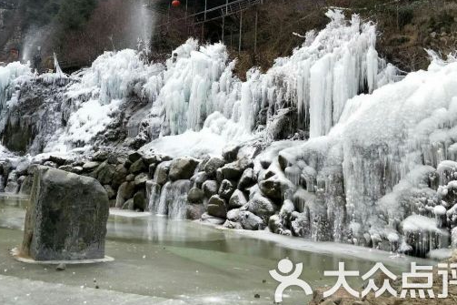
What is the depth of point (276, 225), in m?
8.25
